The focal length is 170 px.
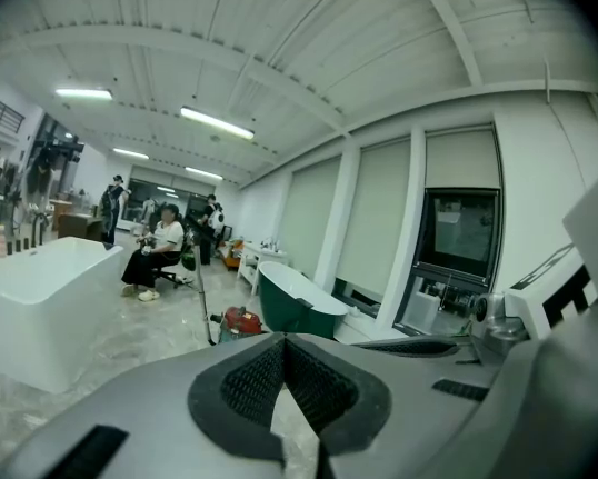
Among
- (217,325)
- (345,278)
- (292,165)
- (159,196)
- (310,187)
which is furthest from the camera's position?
(159,196)

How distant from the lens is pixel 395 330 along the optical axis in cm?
147.9

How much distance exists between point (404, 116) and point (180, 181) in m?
6.03

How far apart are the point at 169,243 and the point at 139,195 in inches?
183.80

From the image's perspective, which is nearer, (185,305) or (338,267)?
(185,305)

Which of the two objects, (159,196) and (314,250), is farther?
(159,196)

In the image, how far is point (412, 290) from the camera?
1.68 metres

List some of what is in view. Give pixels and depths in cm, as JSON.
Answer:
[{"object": "canister", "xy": [242, 322], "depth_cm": 105.1}]

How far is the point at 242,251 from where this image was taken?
3.42 meters

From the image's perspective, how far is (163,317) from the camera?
1.27 meters

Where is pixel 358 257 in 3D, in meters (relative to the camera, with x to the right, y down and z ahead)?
(0.730, 0.213, 2.010)

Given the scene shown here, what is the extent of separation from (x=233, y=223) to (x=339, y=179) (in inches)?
183.18

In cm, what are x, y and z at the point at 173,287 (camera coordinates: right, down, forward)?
(-179.5, 67.8, 198.0)

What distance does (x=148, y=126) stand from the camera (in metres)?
2.57

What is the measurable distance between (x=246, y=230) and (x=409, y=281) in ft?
14.96

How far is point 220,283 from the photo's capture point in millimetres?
2740

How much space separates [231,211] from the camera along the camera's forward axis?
18.760 ft

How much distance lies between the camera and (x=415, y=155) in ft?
4.77
